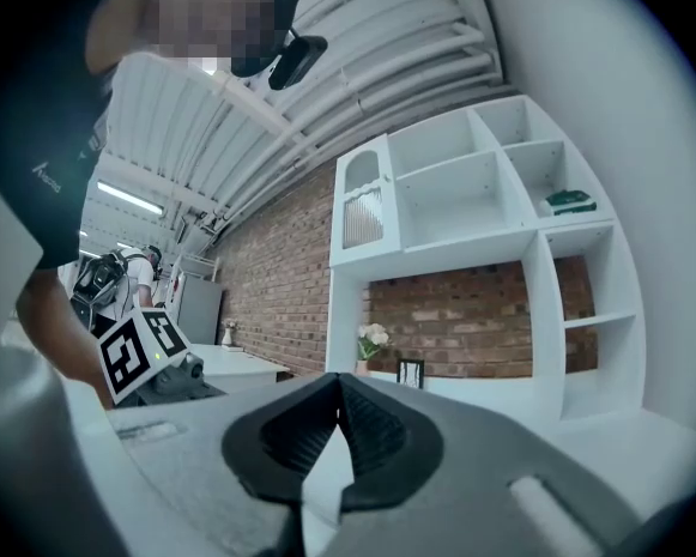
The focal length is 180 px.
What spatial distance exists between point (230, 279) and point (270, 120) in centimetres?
197.3

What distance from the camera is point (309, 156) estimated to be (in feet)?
4.945

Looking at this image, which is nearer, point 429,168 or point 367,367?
point 429,168

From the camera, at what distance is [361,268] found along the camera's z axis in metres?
0.751

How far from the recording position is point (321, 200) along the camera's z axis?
145.8 centimetres

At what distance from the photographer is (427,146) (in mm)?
787

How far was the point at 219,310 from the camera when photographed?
218.3cm

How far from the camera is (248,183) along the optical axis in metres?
2.001

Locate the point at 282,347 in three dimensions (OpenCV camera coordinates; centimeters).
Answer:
(-50.2, 53.4, 128.1)

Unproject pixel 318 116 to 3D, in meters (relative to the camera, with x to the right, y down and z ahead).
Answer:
(-0.230, -1.308, 1.161)

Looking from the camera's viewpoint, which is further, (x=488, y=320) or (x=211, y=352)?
(x=211, y=352)

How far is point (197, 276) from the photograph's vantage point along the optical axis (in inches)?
104.21

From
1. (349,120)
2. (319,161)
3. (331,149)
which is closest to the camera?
(349,120)

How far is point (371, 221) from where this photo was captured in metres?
0.680

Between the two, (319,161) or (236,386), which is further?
(319,161)

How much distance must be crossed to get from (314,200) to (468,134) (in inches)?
48.97

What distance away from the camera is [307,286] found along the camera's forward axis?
1.282m

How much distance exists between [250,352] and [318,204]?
149.7 centimetres

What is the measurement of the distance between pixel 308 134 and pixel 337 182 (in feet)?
3.952

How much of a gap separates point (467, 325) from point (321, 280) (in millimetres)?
890

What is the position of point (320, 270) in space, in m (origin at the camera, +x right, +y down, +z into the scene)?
(-0.192, -0.059, 1.249)

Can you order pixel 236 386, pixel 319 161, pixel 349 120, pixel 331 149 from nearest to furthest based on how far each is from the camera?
pixel 236 386 < pixel 349 120 < pixel 331 149 < pixel 319 161

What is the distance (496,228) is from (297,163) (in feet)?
5.754
